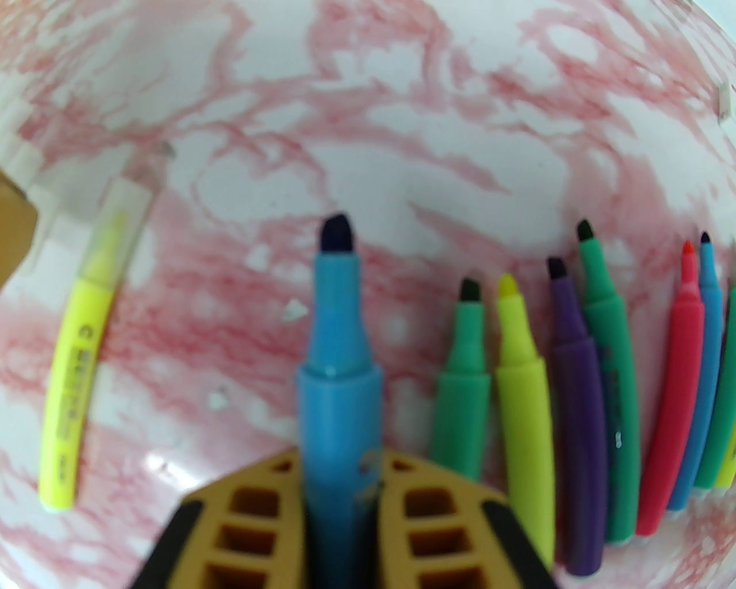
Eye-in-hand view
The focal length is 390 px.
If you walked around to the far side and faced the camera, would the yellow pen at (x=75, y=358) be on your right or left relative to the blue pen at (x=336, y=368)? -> right
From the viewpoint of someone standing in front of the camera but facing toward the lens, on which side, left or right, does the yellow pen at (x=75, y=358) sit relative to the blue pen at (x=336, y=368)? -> right
